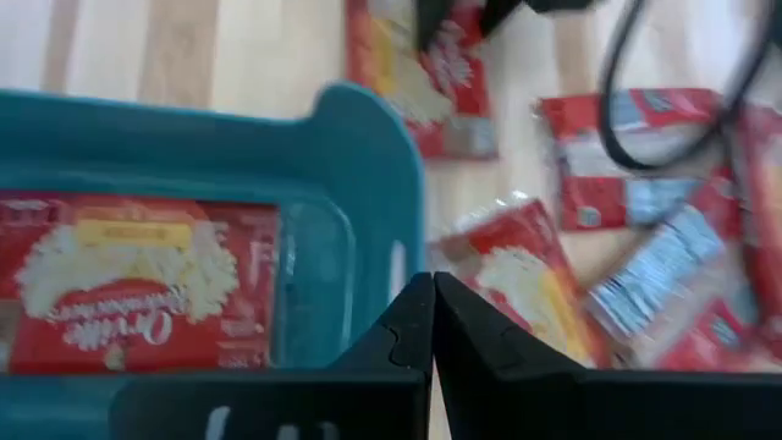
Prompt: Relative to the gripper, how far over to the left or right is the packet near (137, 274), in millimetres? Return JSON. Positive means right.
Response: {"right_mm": -158}

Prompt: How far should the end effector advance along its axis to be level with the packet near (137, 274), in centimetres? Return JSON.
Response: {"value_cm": 10.5}

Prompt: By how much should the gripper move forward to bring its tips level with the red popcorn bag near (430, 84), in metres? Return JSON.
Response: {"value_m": 0.223}

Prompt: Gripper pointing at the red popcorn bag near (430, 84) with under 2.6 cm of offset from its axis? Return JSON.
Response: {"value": false}

